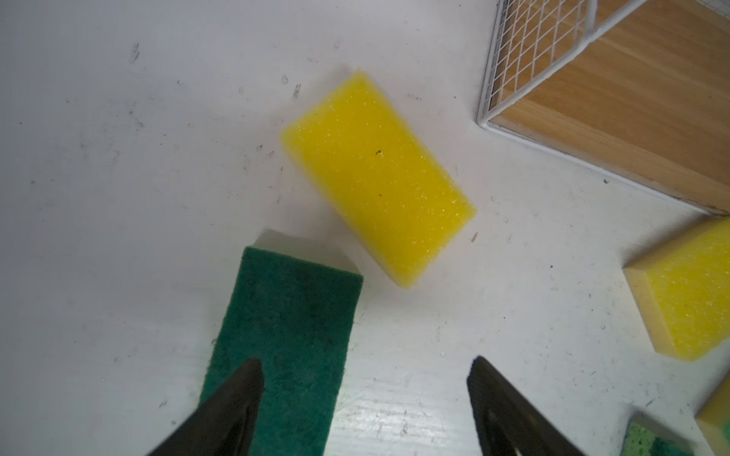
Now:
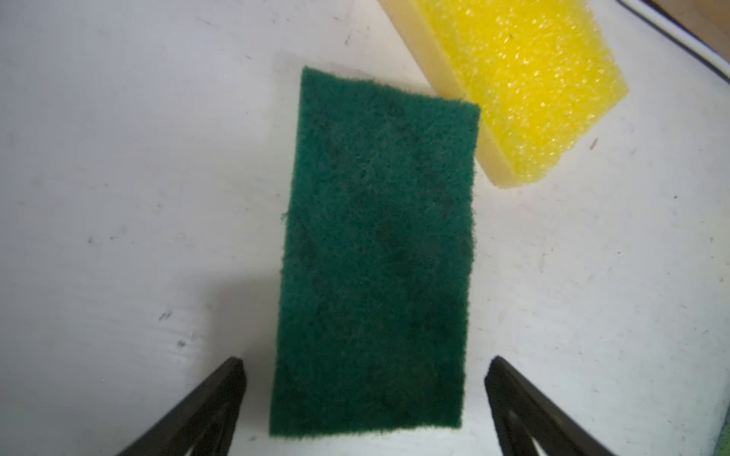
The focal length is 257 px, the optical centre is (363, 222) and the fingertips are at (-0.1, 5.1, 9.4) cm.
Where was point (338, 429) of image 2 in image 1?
out of view
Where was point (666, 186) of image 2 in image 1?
[541, 259]
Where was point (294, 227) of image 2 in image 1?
[218, 348]
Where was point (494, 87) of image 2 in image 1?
[375, 228]
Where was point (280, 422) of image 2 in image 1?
out of view
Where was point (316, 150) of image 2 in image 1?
[243, 299]
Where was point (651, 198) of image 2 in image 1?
[529, 270]
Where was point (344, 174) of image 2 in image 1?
[259, 316]
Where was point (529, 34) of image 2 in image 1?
[396, 189]
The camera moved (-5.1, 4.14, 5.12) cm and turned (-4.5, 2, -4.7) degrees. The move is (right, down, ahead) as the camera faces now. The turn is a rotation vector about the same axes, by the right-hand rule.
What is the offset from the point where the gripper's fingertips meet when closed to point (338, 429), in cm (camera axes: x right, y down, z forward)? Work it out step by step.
Same point in image 1: out of view, so can't triangulate
Depth by eye ≈ 8.6 cm
Right of the camera ≈ -0.8 cm
Down from the camera ≈ 6.5 cm
Offset = (right, down, depth) - fingertips = (-0.8, 6.5, 8.6) - (-0.1, 5.1, 9.4) = (-0.7, 1.4, -0.8) cm
Would closing now pinch that exact spot? yes
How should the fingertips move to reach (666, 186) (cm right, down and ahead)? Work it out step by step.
Same point in image 1: (541, 259)
Lens distortion: small
Corrected for the turn = (541, 259) rotated by (4.5, -2, 4.7) degrees = (524, 252)
Shift in x = 524 - 666 = -142 px
Pixels from centre = 524 - 363 = 161 px
Depth = (focal length × move right - pixels from centre × move ahead) / shift = (257 × (-5.1) - 161 × 5.12) / (-142) = (-1310.7 - 824.32) / (-142) = -2135.02 / (-142) = 15.0 cm
Right of the camera ≈ 17.7 cm
Down from the camera ≈ -1.9 cm
Offset = (right, down, depth) - fingertips = (17.7, -1.9, 15.0) - (-0.1, 5.1, 9.4) = (17.8, -7.0, 5.6) cm
Would closing now pinch that exact spot? no
